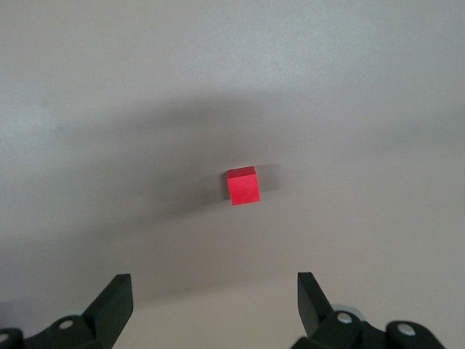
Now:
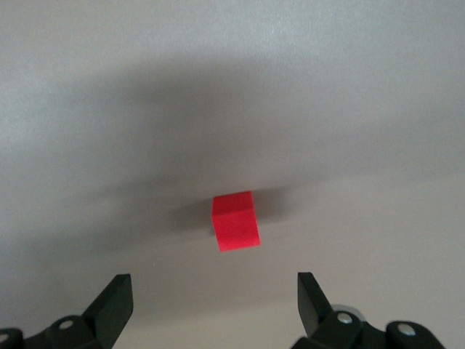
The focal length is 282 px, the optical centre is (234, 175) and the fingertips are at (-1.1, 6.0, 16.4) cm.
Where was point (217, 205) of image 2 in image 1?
[230, 173]
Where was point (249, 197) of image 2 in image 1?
[253, 169]
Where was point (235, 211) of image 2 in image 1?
[243, 175]
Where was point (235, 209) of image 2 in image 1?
[243, 175]
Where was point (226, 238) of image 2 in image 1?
[237, 194]
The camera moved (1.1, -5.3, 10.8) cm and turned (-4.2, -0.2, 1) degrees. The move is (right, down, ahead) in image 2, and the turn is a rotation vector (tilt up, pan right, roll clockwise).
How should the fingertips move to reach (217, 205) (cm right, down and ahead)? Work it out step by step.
Match in image 1: (230, 173)
Lens distortion: small
With the camera's turn undone = (230, 173) rotated by (4.2, 0.2, -1) degrees = (231, 152)
Parallax in y = 152 - 205 = -53 px
Pixels from centre = 152 - 175 = -23 px
Depth = (focal length × move down - pixels from centre × move ahead) / parallax = (282 × (-5.3) - (-23) × 10.8) / (-53) = (-1494.6 - (-248.4)) / (-53) = -1246.2 / (-53) = 23.5 cm
Right of the camera = (x - centre x) × depth / focal length = (217 - 234) × 23.5 / 282 = -1.4 cm
Down from the camera = (y - centre y) × depth / focal length = (205 - 175) × 23.5 / 282 = 2.5 cm
Offset = (right, down, depth) - fingertips = (-1.4, 2.5, 23.5) - (-1.1, 6.0, 16.4) = (-0.3, -3.5, 7.1) cm
Between the fingers? no
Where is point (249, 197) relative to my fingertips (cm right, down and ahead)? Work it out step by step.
Match in image 1: (253, 169)
Lens distortion: small
With the camera's turn undone = (253, 169) rotated by (4.2, 0.2, -1) degrees = (254, 148)
Parallax in y = 148 - 197 = -49 px
Pixels from centre = 148 - 175 = -27 px
Depth = (focal length × move down - pixels from centre × move ahead) / parallax = (282 × (-5.3) - (-27) × 10.8) / (-49) = (-1494.6 - (-291.6)) / (-49) = -1203 / (-49) = 24.6 cm
Right of the camera = (x - centre x) × depth / focal length = (249 - 234) × 24.6 / 282 = 1.3 cm
Down from the camera = (y - centre y) × depth / focal length = (197 - 175) × 24.6 / 282 = 1.9 cm
Offset = (right, down, depth) - fingertips = (1.3, 1.9, 24.6) - (-1.1, 6.0, 16.4) = (2.4, -4.1, 8.2) cm
Between the fingers? no
